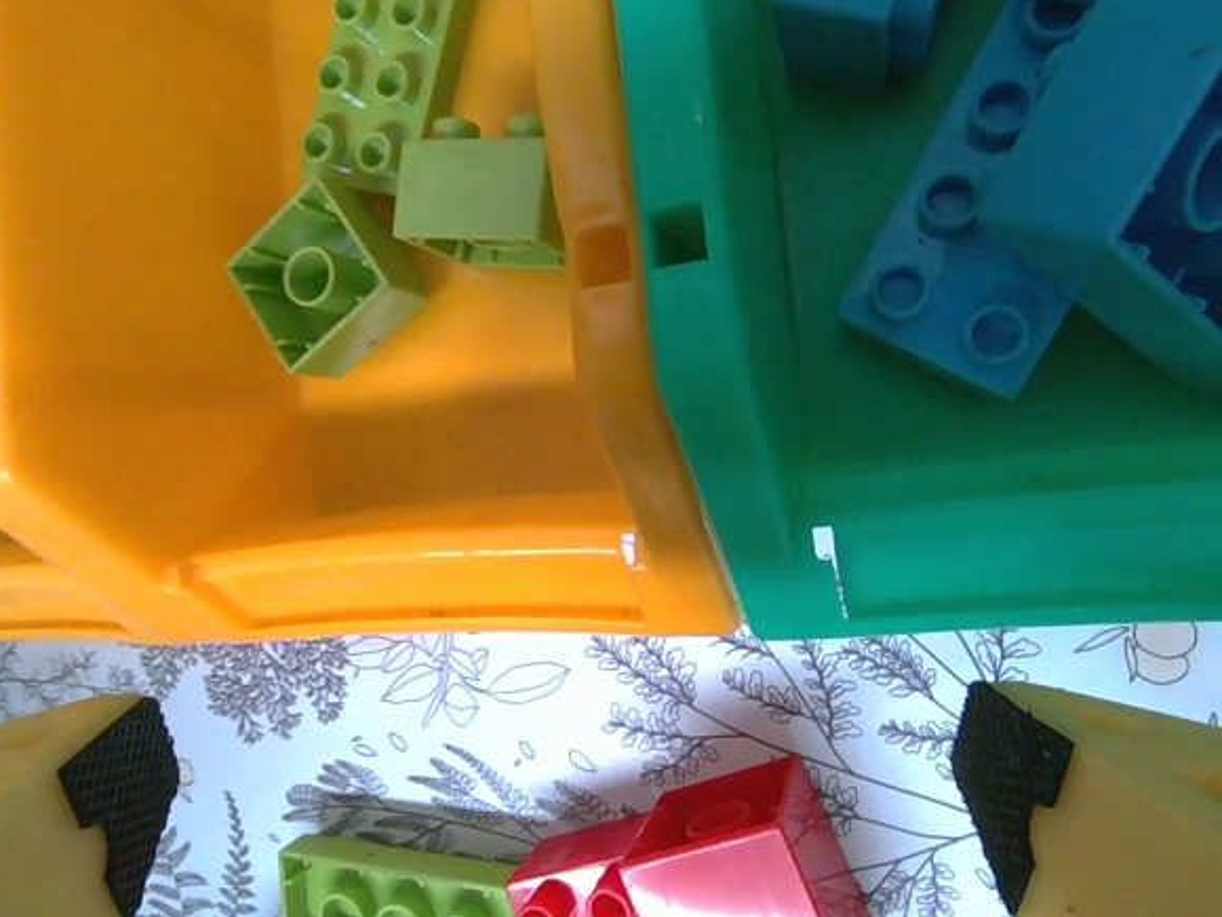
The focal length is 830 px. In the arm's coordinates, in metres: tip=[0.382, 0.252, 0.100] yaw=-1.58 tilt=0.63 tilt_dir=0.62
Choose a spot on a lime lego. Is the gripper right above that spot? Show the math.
Lime lego: at (403, 886)
Going straight down, the gripper lands at: (677, 640)
Offset right in the image: about -0.074 m
Offset up in the image: about -0.067 m
Image right, in the arm's axes = (cos(yaw), sin(yaw)) = (cos(-1.58), sin(-1.58)) = (-0.009, -1.000)
Image up, in the arm's axes = (-sin(yaw), cos(yaw)) = (1.000, -0.009)
Move = offset right * image right + offset up * image up = -0.074 * (-0.009, -1.000) + (-0.067) * (1.000, -0.009) = (-0.066, 0.075) m
New position = tip + move = (0.382, 0.252) + (-0.066, 0.075) = (0.316, 0.327) m
Length of the move = sqrt((-0.066)^2 + 0.075^2) = 0.100 m
Lined up (within 0.02 m)? 0.100 >= 0.02, so no
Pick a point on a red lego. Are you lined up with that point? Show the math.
Red lego: at (717, 861)
Going straight down, the gripper lands at: (677, 640)
Offset right in the image: about 0.004 m
Offset up in the image: about -0.038 m
Image right, in the arm's axes = (cos(yaw), sin(yaw)) = (cos(-1.58), sin(-1.58)) = (-0.009, -1.000)
Image up, in the arm's axes = (-sin(yaw), cos(yaw)) = (1.000, -0.009)
Move = offset right * image right + offset up * image up = 0.004 * (-0.009, -1.000) + (-0.038) * (1.000, -0.009) = (-0.038, -0.004) m
New position = tip + move = (0.382, 0.252) + (-0.038, -0.004) = (0.344, 0.248) m
Length of the move = sqrt((-0.038)^2 + (-0.004)^2) = 0.038 m
Lined up (within 0.02 m)? 0.038 >= 0.02, so no
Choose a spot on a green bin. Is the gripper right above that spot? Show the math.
Green bin: at (885, 439)
Going straight down, the gripper lands at: (677, 640)
Offset right in the image: about 0.034 m
Offset up in the image: about 0.033 m
Image right, in the arm's axes = (cos(yaw), sin(yaw)) = (cos(-1.58), sin(-1.58)) = (-0.009, -1.000)
Image up, in the arm's axes = (-sin(yaw), cos(yaw)) = (1.000, -0.009)
Move = offset right * image right + offset up * image up = 0.034 * (-0.009, -1.000) + 0.033 * (1.000, -0.009) = (0.033, -0.034) m
New position = tip + move = (0.382, 0.252) + (0.033, -0.034) = (0.415, 0.218) m
Length of the move = sqrt(0.033^2 + (-0.034)^2) = 0.047 m
Lined up (within 0.02 m)? 0.047 >= 0.02, so no
